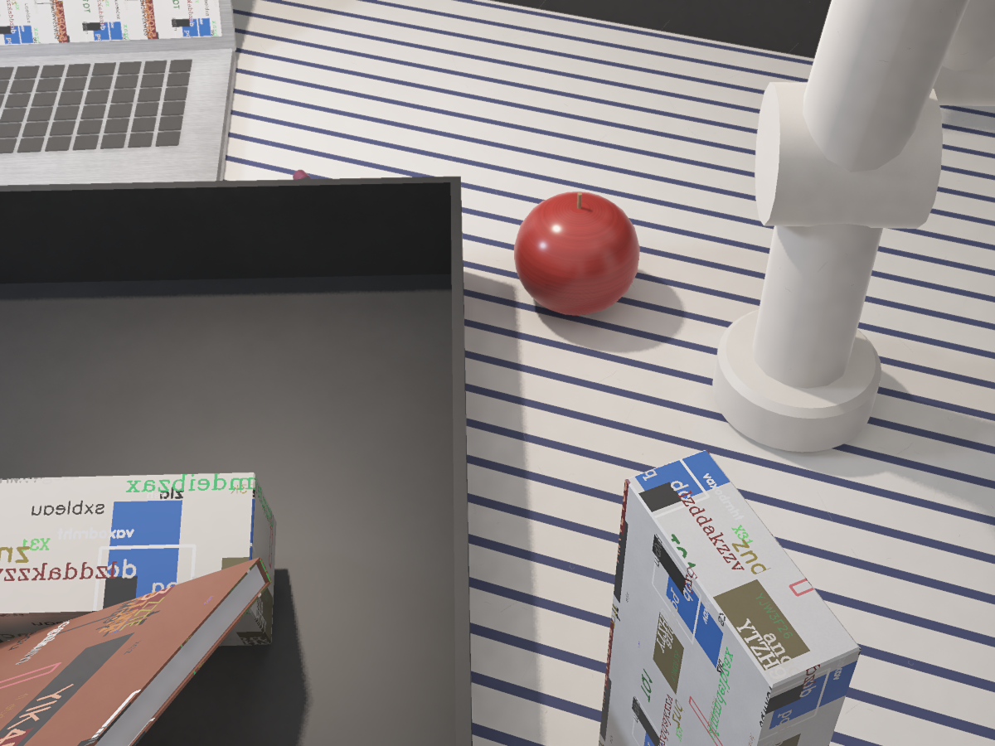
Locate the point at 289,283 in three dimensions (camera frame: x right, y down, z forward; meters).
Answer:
(-0.131, -0.056, 0.844)

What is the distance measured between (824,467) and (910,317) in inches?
5.63

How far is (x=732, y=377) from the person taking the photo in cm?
74.1

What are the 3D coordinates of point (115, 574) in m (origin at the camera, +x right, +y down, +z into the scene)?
(-0.170, 0.090, 0.596)

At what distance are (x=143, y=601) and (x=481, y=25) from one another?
64.2 centimetres

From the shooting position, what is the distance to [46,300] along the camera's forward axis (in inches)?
32.82

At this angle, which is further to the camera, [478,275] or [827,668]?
[478,275]

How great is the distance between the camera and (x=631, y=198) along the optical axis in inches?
35.85

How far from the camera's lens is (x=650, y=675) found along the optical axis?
0.52 metres

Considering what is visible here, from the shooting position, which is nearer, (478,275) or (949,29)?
(949,29)

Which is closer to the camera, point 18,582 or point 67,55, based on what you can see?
point 18,582

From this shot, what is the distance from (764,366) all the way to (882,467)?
86 mm

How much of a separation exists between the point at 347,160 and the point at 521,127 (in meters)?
0.13

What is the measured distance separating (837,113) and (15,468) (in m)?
0.47

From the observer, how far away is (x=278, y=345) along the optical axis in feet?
2.64

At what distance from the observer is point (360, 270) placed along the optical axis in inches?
33.31

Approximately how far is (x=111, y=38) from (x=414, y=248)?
0.35 m

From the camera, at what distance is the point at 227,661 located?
647 mm

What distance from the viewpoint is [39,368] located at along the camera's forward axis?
791 mm

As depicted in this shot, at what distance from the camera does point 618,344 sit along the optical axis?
80.9cm

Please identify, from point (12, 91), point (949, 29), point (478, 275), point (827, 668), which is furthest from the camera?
point (12, 91)

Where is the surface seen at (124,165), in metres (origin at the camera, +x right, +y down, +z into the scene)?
(-0.256, -0.143, 0.919)

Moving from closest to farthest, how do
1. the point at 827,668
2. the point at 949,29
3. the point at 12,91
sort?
the point at 827,668, the point at 949,29, the point at 12,91
